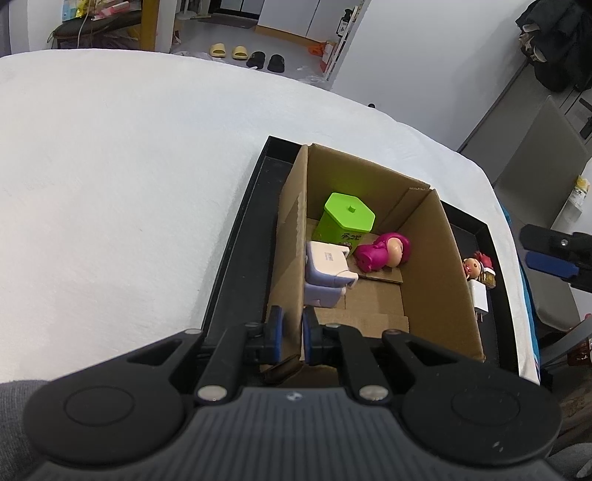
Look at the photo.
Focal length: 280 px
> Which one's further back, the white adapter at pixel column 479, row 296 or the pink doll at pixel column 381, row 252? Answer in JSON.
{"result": "white adapter"}
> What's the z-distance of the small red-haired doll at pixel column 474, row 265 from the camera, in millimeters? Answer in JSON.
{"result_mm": 344}
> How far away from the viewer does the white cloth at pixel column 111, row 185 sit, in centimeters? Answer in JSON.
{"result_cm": 27}
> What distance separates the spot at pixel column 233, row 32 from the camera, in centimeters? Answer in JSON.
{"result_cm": 179}
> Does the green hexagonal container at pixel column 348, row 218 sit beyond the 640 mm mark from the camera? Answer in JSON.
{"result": false}
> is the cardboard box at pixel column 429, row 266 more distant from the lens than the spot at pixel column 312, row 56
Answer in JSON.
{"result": false}
